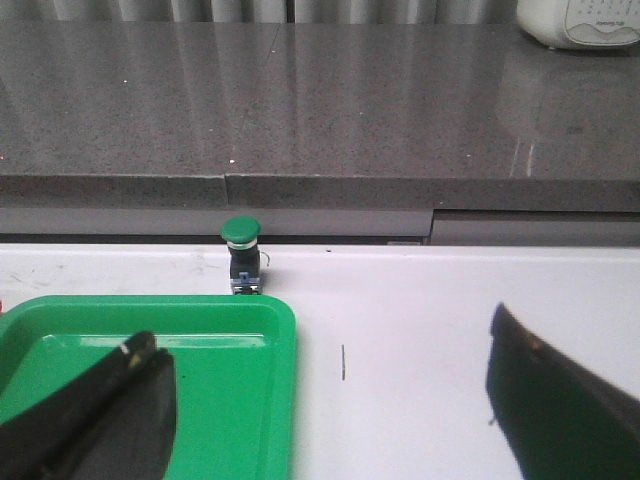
point column 148, row 374 camera range (inches) = 4.1
farther one between point column 390, row 194 and point column 57, row 371 = point column 390, row 194
front-most of point column 573, row 167, point column 390, row 103 = point column 573, row 167
point column 278, row 251 camera depth (inches) = 22.0
depth reading for point column 218, row 208 (inches) = 21.3
